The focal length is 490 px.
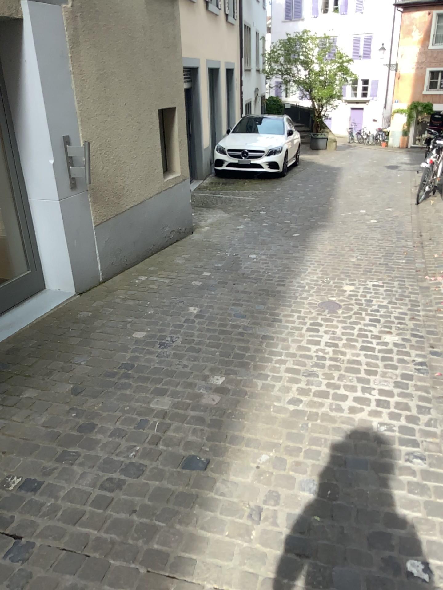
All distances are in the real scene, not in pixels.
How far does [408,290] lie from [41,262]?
3.10 metres

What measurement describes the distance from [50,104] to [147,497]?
9.34ft

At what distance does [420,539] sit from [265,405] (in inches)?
40.1

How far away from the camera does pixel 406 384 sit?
9.29 ft

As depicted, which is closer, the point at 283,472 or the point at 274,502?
the point at 274,502

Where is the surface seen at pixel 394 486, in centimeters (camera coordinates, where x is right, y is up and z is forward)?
(74, -84, 208)

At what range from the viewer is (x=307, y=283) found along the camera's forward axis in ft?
14.5

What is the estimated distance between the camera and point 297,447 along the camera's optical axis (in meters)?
2.32

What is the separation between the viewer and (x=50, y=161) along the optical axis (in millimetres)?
3660

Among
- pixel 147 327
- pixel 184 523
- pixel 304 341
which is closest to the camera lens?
pixel 184 523

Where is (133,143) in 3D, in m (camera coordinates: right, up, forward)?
(-0.84, 1.42, 4.76)

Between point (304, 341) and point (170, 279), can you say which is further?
point (170, 279)

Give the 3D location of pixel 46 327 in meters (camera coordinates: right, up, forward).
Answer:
(-1.28, -0.28, 3.59)

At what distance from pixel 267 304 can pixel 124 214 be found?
1743mm

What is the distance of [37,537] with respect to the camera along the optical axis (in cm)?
184

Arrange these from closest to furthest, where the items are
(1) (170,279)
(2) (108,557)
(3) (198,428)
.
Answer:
1. (2) (108,557)
2. (3) (198,428)
3. (1) (170,279)

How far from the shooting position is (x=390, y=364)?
3055 millimetres

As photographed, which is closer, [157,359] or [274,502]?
[274,502]

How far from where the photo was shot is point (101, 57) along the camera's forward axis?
408 cm

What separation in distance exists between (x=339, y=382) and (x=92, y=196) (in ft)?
8.56

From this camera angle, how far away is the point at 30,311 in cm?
382

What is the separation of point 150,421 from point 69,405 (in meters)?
0.48

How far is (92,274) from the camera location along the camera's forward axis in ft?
14.3
